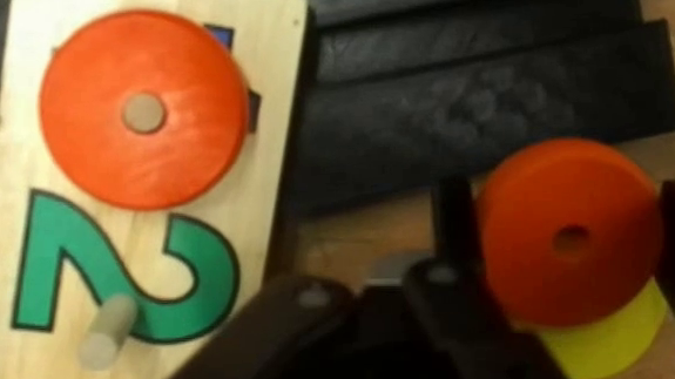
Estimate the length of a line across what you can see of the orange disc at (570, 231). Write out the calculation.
Actual span ≈ 3.5 cm
Endpoints: (559, 141), (583, 323)
Apparent span = √((583 - 559)² + (323 - 141)²) = 184 px
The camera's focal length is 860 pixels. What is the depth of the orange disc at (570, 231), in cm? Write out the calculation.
Depth = focal length × actual span / apparent span = 860 × 3.5 / 184 = 16.4 cm
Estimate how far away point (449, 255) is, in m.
0.134
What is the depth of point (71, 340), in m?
0.168
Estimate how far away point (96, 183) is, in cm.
15.5
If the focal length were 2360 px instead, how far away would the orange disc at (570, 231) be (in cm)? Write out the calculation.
Depth = focal length × actual span / apparent span = 2360 × 3.5 / 184 = 44.9 cm
